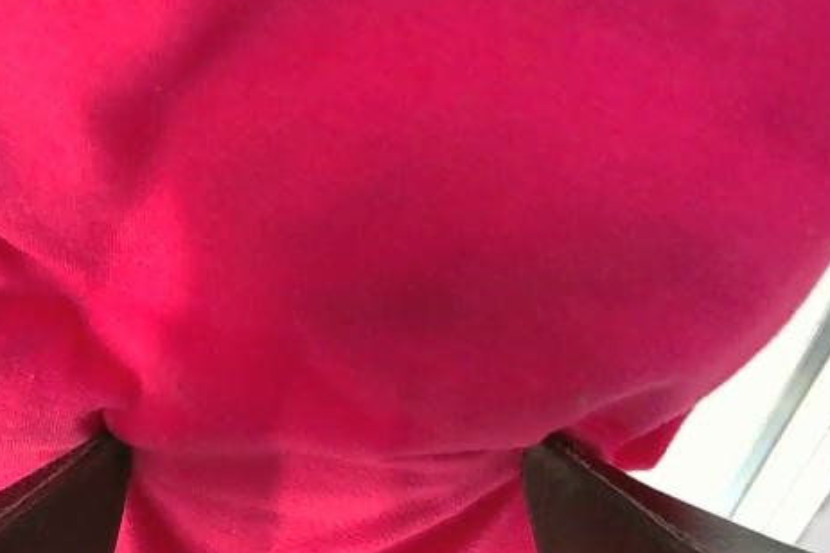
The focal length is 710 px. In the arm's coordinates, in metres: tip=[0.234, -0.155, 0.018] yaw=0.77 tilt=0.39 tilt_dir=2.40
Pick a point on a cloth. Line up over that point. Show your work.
Cloth: at (338, 210)
Spot straight below the gripper: (323, 453)
Error right in the picture ≈ 0.003 m
Error up in the picture ≈ 0.052 m
Picture right, in the arm's axes = (cos(yaw), sin(yaw)) = (cos(0.77), sin(0.77)) = (0.718, 0.696)
Picture up, in the arm's axes = (-sin(yaw), cos(yaw)) = (-0.696, 0.718)
Move = error right × picture right + error up × picture up = 0.003 × (0.718, 0.696) + 0.052 × (-0.696, 0.718) = (-0.034, 0.039) m
New position = tip + move = (0.234, -0.155) + (-0.034, 0.039) = (0.200, -0.116) m
Length of the move = √((-0.034)² + 0.039²) = 0.052 m
Already lined up (within 0.02 m)? 0.052 ≥ 0.02, so no
